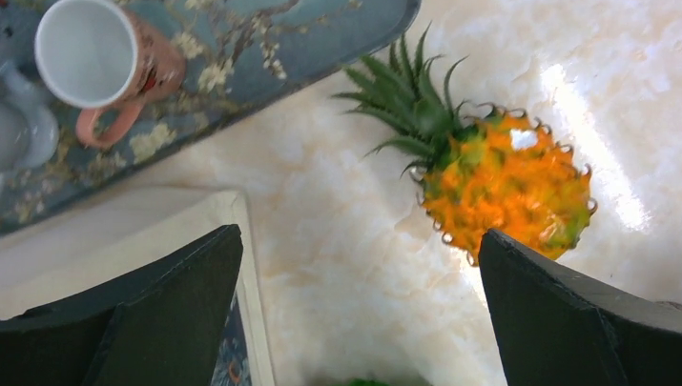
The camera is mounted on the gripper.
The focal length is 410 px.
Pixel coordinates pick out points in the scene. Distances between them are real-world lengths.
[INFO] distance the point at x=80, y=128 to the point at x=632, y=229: 16.7 inches.
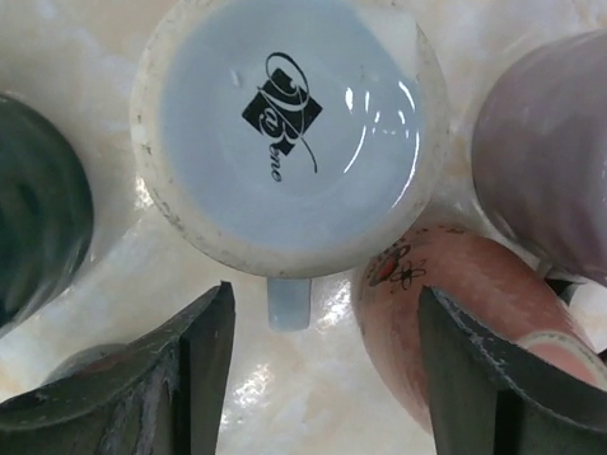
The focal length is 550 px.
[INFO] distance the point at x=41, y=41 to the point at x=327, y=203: 5.5 inches.
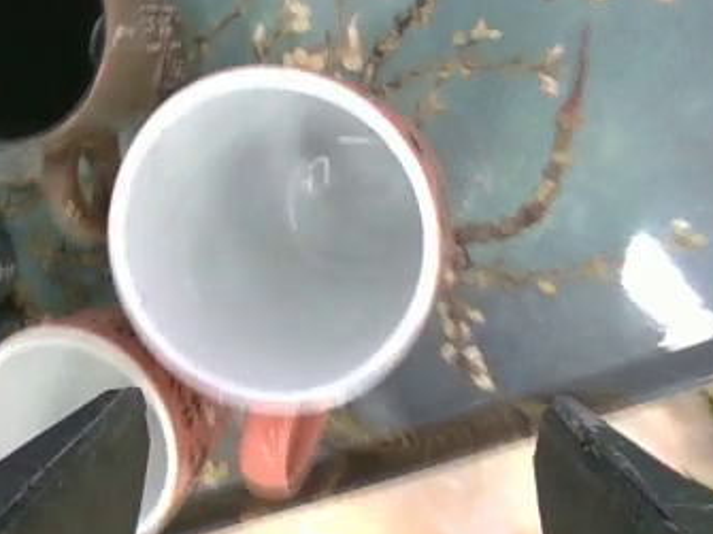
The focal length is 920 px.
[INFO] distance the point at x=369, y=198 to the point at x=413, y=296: 4.2 inches.
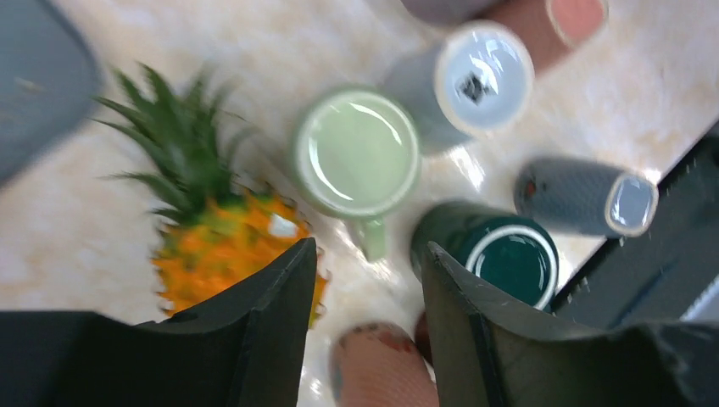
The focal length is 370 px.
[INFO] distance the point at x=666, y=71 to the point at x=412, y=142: 12.2 inches.
